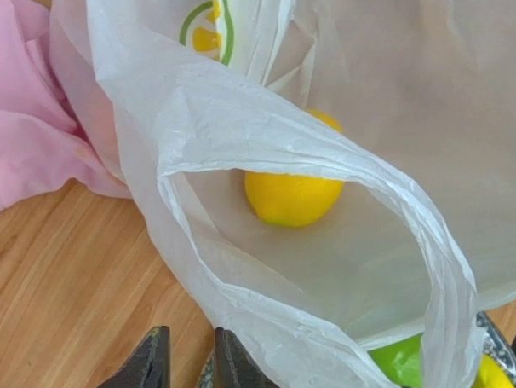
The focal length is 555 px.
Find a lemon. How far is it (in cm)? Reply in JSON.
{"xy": [290, 195], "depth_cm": 35.5}
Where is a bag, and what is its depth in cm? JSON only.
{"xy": [358, 102], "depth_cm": 43.0}
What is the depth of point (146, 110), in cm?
21.9
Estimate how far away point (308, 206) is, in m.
0.36
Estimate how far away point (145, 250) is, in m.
0.38
